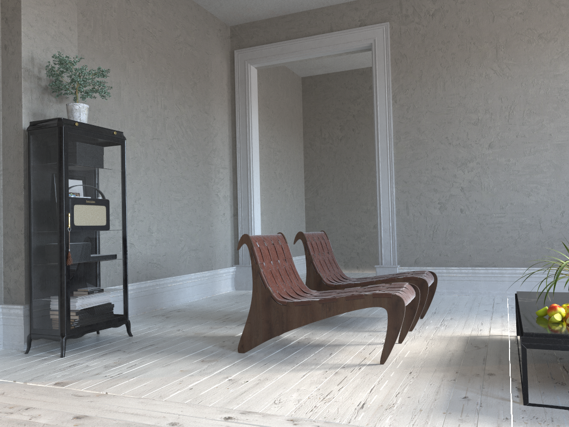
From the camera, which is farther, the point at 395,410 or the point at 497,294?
the point at 497,294

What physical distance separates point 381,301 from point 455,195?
9.27ft

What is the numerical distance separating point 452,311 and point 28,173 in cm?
335

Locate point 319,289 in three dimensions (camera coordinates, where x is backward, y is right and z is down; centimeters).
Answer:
(-369, 10, 57)

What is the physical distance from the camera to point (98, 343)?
10.9ft

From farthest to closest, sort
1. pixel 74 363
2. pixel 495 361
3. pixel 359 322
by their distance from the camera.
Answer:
pixel 359 322 → pixel 74 363 → pixel 495 361

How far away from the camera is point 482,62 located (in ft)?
16.6

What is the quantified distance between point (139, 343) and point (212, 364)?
814 mm

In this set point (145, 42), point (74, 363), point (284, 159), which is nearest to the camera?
point (74, 363)

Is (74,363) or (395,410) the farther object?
(74,363)

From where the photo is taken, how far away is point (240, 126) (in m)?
6.08

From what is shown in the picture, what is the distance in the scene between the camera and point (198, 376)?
8.25 feet

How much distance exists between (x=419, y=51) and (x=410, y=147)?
3.36 feet

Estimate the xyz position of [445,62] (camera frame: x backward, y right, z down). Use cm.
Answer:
(-519, 148, -159)

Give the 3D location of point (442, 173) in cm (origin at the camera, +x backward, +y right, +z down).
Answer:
(-519, 144, -42)

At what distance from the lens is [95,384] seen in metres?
2.42

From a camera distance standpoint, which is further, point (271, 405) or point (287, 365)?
point (287, 365)

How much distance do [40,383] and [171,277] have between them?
2.41 meters

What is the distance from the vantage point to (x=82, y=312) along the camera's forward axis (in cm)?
312

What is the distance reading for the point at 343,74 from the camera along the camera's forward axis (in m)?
8.09

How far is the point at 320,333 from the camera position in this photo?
3.44m

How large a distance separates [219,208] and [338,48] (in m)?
2.30

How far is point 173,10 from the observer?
5136 millimetres
